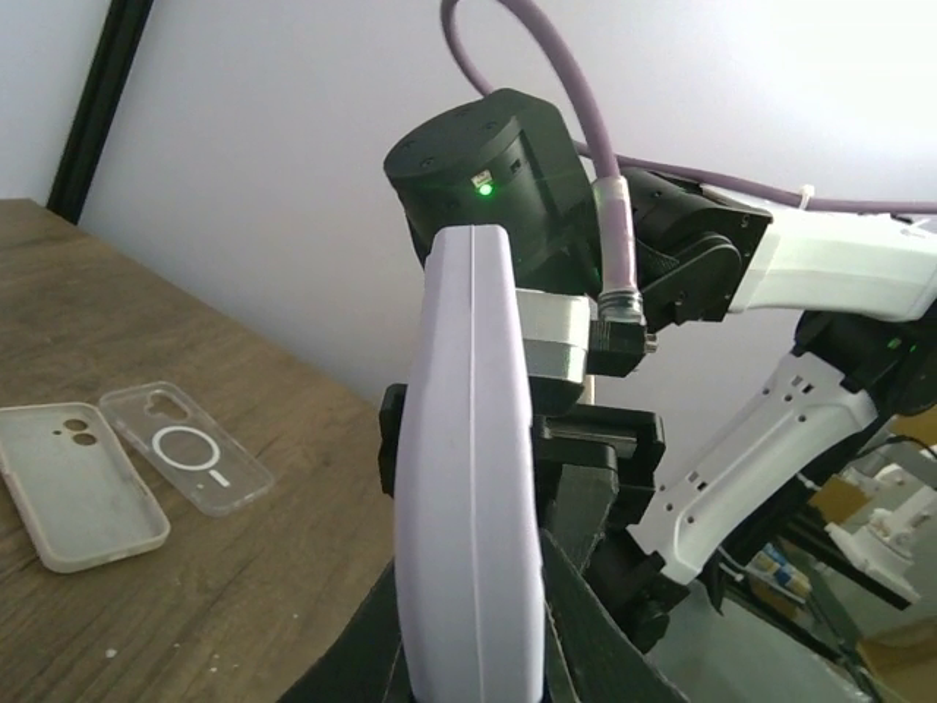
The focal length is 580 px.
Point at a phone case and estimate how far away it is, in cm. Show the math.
Pixel: (90, 513)
Endpoints: (18, 506), (127, 456)
Apparent size = sqrt((127 - 18)^2 + (506 - 456)^2) = 120 px
Actual size: about 8.7 cm
Depth = focal length * actual size / apparent size = 580 * 8.7 / 120 = 42.0 cm
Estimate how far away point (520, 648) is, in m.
0.059
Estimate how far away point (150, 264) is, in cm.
79.1
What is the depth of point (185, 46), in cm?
70.9
